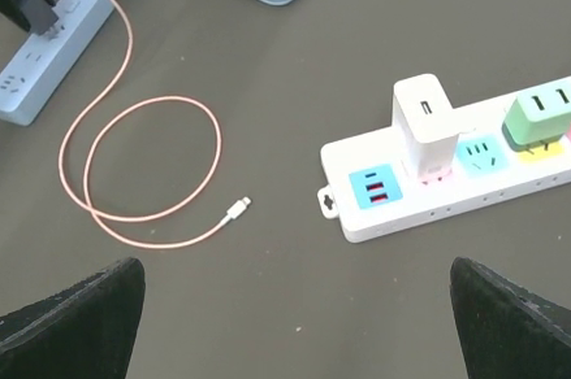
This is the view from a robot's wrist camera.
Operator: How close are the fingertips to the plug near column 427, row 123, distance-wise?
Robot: 22.0 cm.
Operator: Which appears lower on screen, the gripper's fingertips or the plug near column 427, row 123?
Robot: The gripper's fingertips.
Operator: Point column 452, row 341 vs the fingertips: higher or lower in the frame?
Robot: Lower.
